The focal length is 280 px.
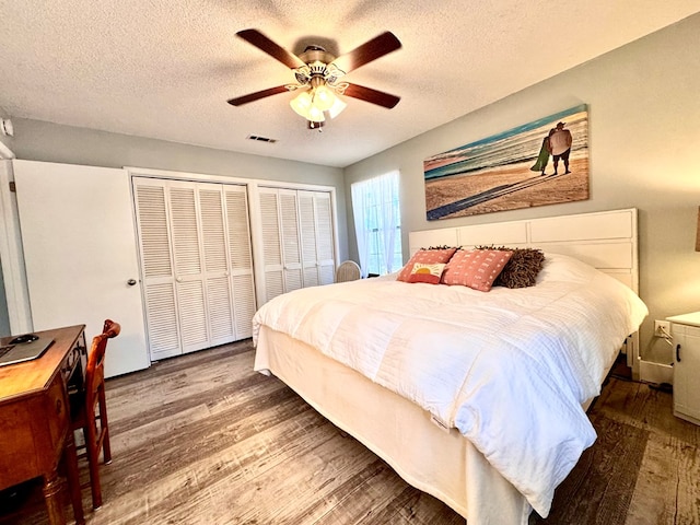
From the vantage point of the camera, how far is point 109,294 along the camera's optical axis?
2660 millimetres

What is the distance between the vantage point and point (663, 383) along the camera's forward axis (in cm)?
199

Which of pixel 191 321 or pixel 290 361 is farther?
pixel 191 321

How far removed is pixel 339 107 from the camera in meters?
1.84

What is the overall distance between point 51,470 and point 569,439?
5.52 ft

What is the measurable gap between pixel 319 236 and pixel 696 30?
3.75 meters

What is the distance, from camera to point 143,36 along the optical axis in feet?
5.29

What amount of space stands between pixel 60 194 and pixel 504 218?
3978 mm

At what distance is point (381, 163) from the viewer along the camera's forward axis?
12.7 feet

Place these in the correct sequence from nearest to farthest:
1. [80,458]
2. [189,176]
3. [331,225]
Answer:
[80,458] < [189,176] < [331,225]

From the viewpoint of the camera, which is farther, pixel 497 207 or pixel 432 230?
pixel 432 230

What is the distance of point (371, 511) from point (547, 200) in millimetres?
2544

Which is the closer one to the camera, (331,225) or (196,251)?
(196,251)

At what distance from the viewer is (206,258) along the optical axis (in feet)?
11.0

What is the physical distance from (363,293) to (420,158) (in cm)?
215

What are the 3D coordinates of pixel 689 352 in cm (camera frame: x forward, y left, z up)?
(160, -191, -51)

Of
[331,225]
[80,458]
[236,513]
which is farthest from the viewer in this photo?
[331,225]

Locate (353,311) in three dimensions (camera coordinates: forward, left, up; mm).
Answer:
(1578, -21, -271)

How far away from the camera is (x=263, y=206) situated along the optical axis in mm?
3709

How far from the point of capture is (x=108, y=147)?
2.80 m

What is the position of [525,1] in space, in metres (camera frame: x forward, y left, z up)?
(1.51, -0.93, 1.38)

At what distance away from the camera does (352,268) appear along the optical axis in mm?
3758

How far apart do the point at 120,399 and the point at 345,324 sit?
212 cm
